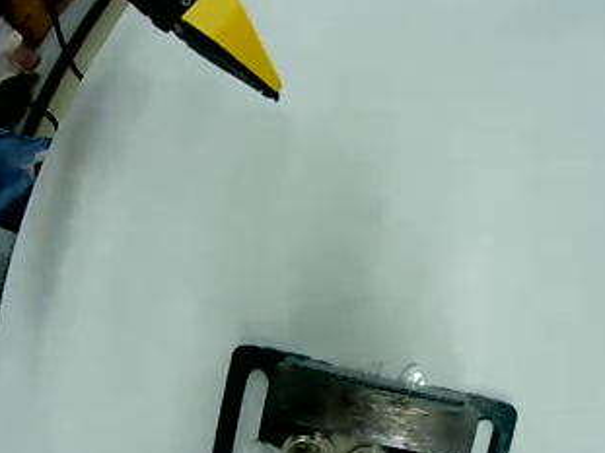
**Question:** What's the distance to point (273, 397) from the camera position? No need to be exact.
**Answer:** roughly 14cm

**Question:** How far is point (349, 63) from where the picture was taken? No need to be exact.
**Answer:** roughly 23cm

**Question:** Order point (353, 90) and point (528, 339) by distance to the camera: which is closest?
**Answer:** point (528, 339)

**Question:** What distance separates point (199, 302) from the camera? No need to be exact.
**Answer:** roughly 20cm

